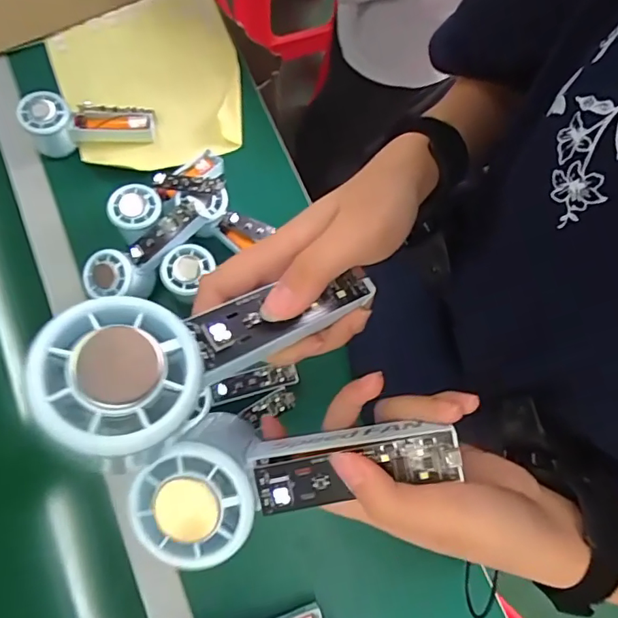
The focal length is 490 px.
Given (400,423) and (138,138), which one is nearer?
(400,423)

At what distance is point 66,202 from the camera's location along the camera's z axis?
597mm

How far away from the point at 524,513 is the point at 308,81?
1.39 m

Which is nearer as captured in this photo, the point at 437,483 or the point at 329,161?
the point at 437,483

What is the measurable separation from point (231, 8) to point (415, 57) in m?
0.69

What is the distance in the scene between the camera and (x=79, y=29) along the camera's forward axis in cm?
66.2

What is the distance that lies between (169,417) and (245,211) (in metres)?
0.49

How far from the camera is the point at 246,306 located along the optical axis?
0.717ft

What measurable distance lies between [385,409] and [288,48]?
1340mm

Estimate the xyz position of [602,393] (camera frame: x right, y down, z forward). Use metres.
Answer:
(0.144, 0.042, 0.242)

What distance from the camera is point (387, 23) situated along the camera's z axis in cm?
63.7

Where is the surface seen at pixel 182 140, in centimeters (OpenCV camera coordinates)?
(-16.3, -21.7, 63.3)

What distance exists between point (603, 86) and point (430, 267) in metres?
0.13

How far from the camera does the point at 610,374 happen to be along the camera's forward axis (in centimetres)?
23.7

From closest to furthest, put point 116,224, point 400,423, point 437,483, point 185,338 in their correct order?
point 185,338 → point 437,483 → point 400,423 → point 116,224

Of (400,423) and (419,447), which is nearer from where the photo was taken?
(419,447)

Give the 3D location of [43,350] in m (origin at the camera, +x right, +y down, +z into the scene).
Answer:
(-0.092, 0.014, 0.170)

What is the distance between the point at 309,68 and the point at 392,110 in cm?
63.3

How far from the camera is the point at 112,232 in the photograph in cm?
56.3

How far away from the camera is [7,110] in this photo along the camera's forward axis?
639 mm

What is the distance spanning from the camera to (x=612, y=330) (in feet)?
0.77

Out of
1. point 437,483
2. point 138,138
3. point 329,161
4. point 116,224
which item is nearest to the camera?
point 437,483

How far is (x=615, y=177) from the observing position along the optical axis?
0.21 meters
